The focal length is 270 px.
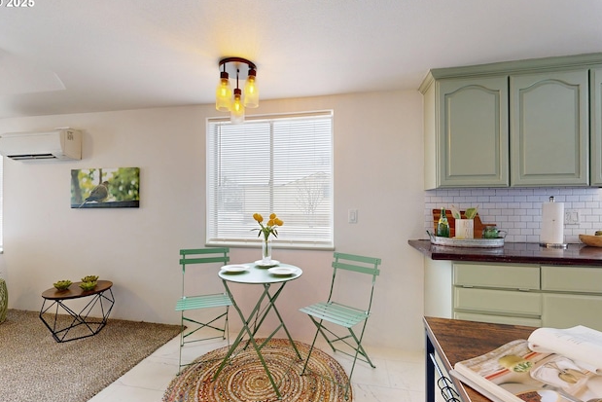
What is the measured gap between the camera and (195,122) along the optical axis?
108 inches

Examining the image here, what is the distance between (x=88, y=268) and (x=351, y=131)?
3.11m

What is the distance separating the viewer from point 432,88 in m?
2.09

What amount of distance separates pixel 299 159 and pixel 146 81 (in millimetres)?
1416

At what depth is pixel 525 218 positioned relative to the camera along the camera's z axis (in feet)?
7.00

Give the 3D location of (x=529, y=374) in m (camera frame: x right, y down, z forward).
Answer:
(0.46, 0.35, 0.54)

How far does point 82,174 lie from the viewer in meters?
2.94

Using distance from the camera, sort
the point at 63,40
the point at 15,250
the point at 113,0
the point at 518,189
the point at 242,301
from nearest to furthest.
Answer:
the point at 113,0
the point at 63,40
the point at 518,189
the point at 242,301
the point at 15,250

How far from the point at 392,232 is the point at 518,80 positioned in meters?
1.40

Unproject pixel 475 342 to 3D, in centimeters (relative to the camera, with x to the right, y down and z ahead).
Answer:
(48, 39, 75)

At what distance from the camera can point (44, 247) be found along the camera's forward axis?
305 centimetres

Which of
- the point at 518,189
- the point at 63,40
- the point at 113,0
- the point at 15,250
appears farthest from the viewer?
the point at 15,250

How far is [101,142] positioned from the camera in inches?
115

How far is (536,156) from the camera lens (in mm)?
1877

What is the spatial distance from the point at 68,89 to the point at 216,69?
1.44 meters

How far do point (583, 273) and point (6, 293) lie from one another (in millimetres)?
4919

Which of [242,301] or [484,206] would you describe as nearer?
[484,206]

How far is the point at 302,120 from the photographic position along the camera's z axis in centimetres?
258

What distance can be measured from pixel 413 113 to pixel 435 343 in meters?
2.03

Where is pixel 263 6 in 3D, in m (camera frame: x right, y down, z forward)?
(-0.19, -0.99, 1.38)

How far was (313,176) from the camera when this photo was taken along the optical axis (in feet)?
8.43

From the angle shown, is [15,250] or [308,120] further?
[15,250]

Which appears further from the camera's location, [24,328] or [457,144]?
[24,328]
